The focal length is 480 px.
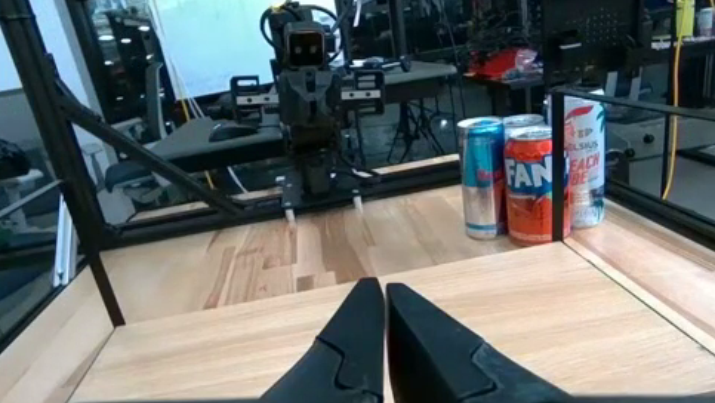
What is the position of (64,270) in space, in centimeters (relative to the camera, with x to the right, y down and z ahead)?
(-41.3, 9.7, 66.1)

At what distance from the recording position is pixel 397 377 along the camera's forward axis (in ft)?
0.29

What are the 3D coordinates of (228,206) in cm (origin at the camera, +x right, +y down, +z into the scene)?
(-20.6, 0.9, 76.4)

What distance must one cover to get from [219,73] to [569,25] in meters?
2.06

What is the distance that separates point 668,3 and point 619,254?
2.69 meters

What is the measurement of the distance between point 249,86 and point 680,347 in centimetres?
49.9

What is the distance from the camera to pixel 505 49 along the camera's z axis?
2850 millimetres

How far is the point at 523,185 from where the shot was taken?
0.51m

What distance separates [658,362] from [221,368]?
0.920 feet

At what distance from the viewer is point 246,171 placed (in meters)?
1.17

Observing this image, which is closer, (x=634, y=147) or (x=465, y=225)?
(x=465, y=225)

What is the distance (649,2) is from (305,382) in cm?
304.9

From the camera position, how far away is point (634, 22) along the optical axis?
232.4 cm

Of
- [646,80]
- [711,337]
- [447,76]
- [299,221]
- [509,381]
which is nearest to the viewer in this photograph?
[509,381]

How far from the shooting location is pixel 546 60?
7.695 feet

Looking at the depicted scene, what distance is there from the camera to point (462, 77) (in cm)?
318.0

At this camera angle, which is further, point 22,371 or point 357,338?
point 22,371

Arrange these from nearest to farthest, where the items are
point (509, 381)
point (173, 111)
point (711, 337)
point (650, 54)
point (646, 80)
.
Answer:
1. point (509, 381)
2. point (711, 337)
3. point (650, 54)
4. point (646, 80)
5. point (173, 111)

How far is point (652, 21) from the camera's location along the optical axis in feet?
8.18

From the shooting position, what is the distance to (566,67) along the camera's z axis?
2.35 meters

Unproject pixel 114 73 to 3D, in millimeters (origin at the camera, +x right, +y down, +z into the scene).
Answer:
(-1799, -947, 3529)

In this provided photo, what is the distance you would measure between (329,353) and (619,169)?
0.73 m

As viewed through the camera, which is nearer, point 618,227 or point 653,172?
point 618,227
